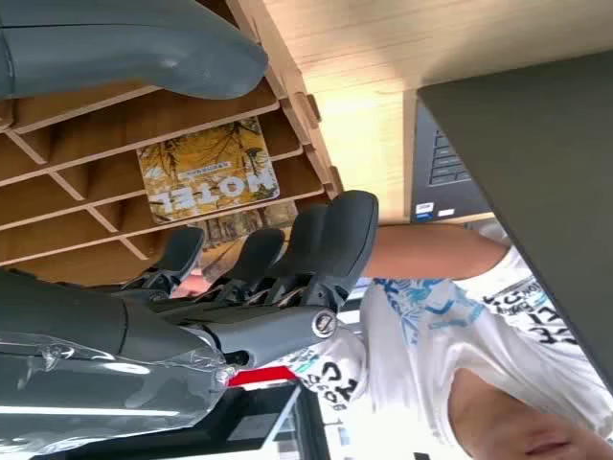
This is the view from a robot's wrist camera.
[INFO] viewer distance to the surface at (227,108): 19.2 cm
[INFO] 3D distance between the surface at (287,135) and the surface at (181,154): 5.3 cm
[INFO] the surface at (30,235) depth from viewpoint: 25.2 cm
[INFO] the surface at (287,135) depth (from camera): 20.9 cm
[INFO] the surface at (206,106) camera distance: 19.5 cm
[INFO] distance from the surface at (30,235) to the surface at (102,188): 7.4 cm
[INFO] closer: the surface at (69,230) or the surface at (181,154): The surface at (181,154)
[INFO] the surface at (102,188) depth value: 22.2 cm
